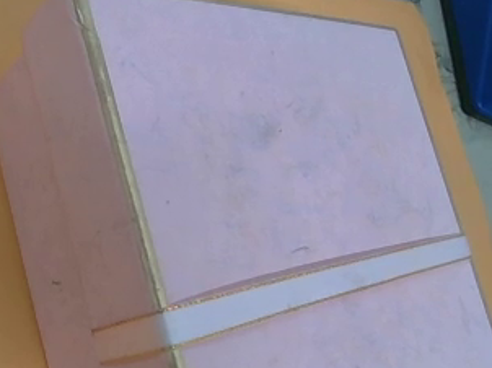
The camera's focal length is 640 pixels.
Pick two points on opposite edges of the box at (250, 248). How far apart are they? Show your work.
True size ≈ 15.4 cm
Opposite edges: (35, 302), (448, 199)
Apparent size = sqrt((448 - 35)^2 + (302 - 199)^2) = 426 px
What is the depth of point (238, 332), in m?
0.16
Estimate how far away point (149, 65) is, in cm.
16.7
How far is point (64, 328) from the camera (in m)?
0.19
